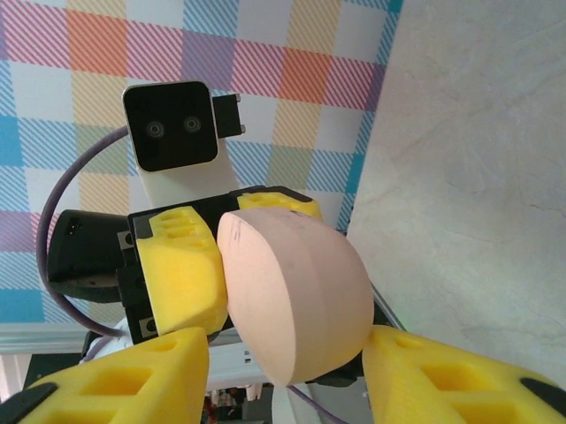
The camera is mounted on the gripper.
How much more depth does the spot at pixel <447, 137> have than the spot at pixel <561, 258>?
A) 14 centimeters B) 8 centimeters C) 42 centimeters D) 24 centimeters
A
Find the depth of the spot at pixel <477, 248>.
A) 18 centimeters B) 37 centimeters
B
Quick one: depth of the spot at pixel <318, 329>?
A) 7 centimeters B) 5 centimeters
A
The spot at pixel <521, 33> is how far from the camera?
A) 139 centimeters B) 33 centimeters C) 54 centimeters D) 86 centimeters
B
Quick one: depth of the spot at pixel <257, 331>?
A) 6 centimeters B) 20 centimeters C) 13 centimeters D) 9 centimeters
D
